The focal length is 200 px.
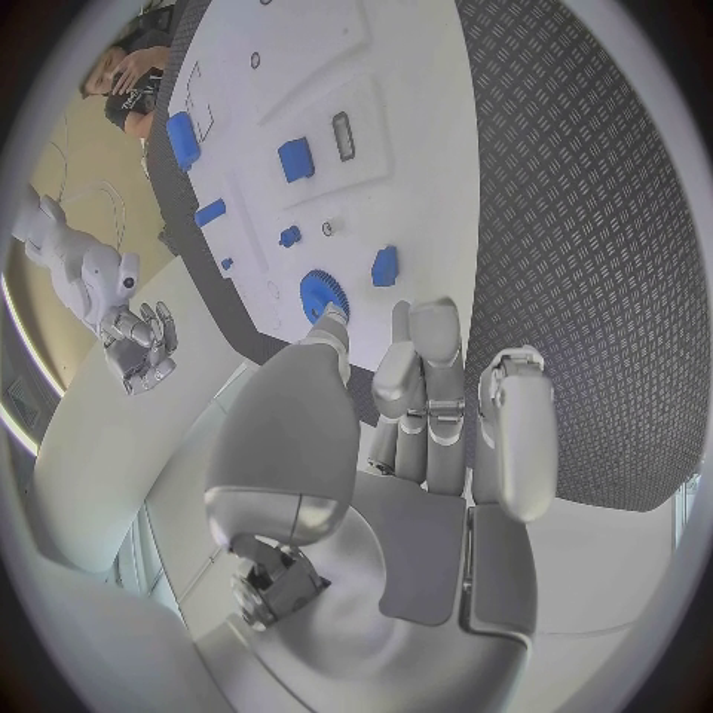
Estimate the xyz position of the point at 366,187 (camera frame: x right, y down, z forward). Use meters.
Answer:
(0.004, -0.092, 0.115)

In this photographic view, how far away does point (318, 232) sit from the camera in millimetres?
162

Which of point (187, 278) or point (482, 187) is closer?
point (482, 187)

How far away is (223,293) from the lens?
15.43 inches

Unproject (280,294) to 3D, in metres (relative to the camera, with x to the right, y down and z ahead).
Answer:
(-0.113, -0.073, 0.262)

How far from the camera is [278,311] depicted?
0.955 ft

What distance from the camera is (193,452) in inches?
42.80

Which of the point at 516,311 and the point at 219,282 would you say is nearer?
the point at 516,311

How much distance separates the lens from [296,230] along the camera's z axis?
0.169m

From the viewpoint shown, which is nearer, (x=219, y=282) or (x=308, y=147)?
(x=308, y=147)

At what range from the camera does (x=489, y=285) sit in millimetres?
117

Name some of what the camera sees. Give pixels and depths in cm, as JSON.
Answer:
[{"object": "gear", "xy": [321, 294], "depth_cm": 20.0}]

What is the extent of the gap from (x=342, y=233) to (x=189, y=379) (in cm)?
151.3

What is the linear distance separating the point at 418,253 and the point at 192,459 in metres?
1.656

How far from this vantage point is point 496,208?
0.288ft

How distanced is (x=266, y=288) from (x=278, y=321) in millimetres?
53

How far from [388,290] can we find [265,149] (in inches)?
5.91

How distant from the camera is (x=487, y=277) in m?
0.115
